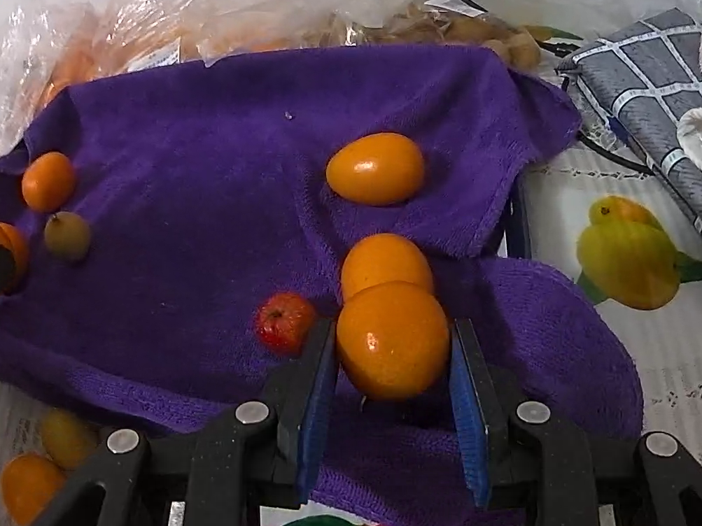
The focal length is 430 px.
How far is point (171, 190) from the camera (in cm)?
21.4
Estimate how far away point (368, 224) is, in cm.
18.4
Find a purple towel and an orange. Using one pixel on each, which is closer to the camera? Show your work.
Purple towel: at (210, 208), depth ≈ 20.1 cm
Orange: at (392, 328), depth ≈ 10.5 cm
Compare the depths: 10.5 < 20.1
Closer: orange
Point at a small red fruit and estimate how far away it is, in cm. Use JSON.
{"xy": [284, 319], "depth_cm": 13.7}
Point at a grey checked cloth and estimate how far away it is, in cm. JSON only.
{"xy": [642, 75], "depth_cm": 19.8}
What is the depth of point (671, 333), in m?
0.14
